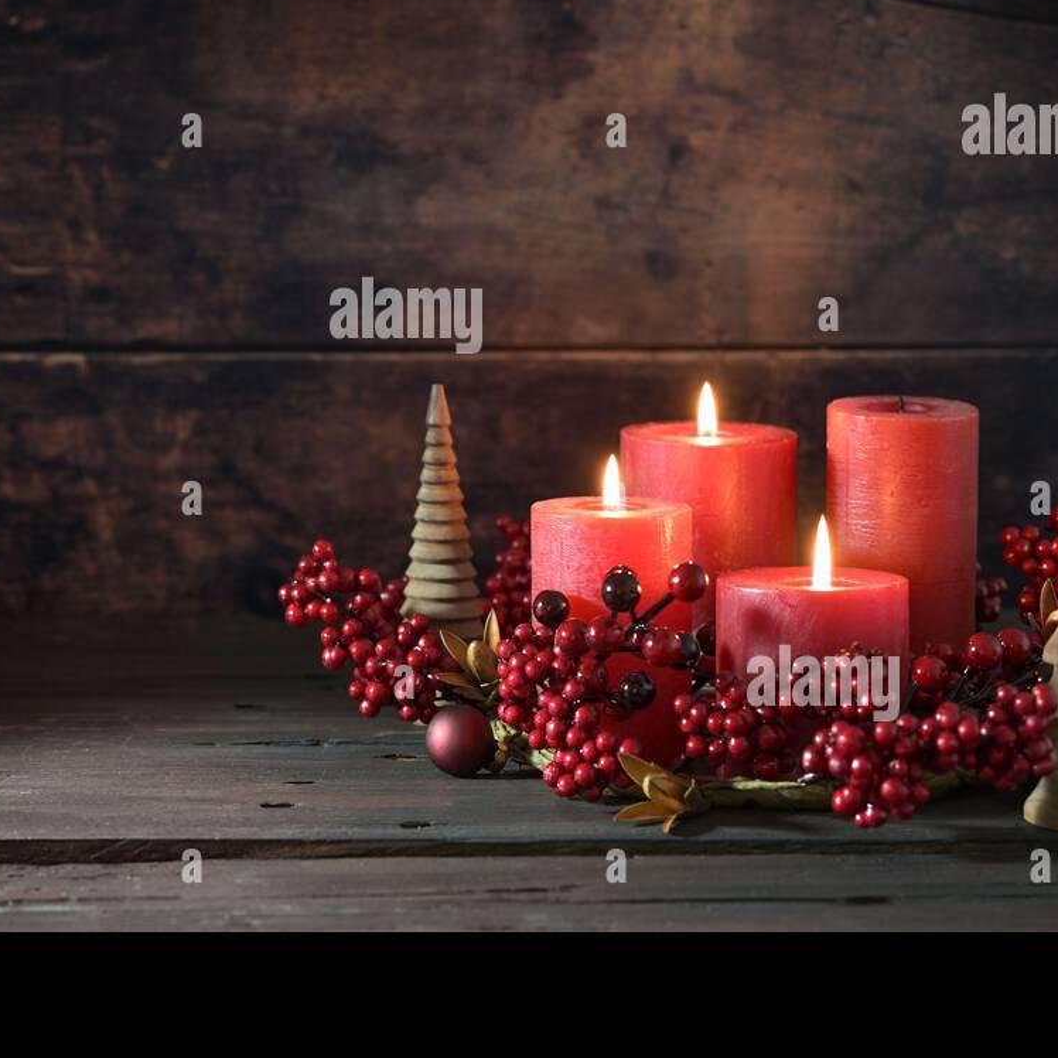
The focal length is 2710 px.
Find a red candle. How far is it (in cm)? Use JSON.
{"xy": [582, 580], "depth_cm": 110.8}
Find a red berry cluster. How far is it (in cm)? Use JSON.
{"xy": [932, 751], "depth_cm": 102.8}
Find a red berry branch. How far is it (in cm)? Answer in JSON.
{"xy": [713, 714], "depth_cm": 105.7}
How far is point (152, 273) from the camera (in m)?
1.46
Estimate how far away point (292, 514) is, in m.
1.48
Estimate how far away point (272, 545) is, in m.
1.48
